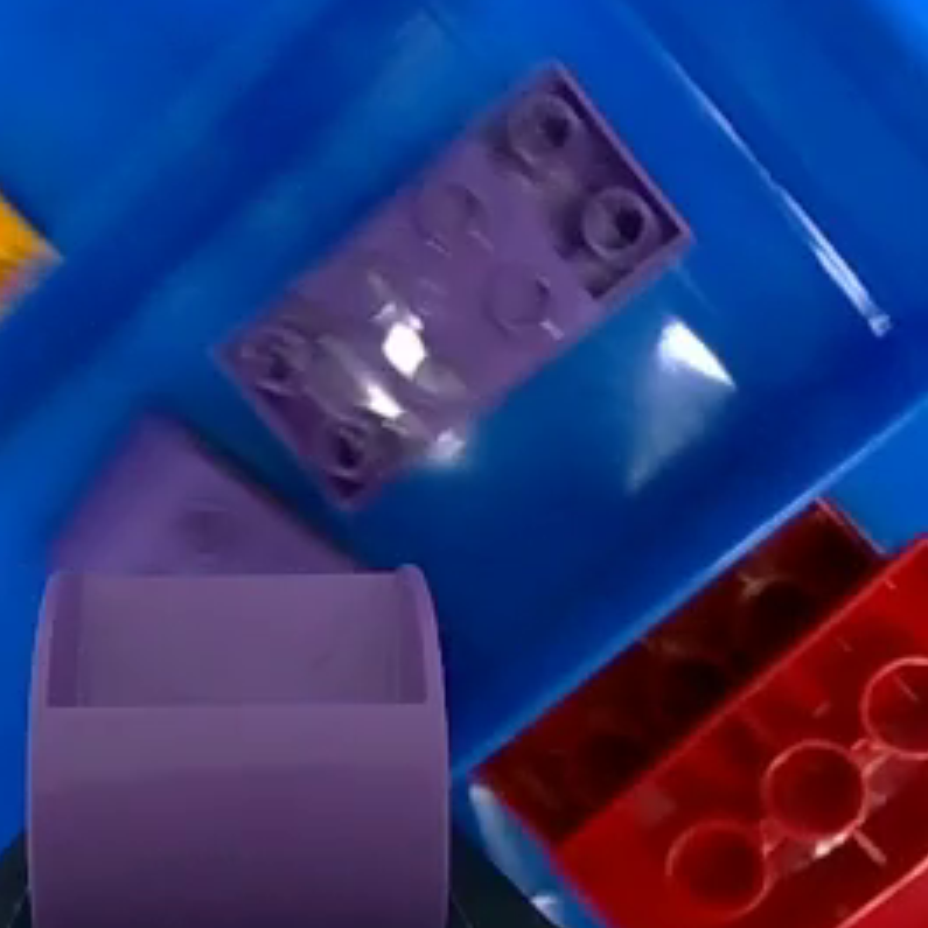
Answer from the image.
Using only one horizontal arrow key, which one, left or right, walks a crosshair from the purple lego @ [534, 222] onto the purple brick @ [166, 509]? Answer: Left
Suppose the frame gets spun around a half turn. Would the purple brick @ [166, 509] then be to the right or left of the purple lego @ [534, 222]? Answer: Right
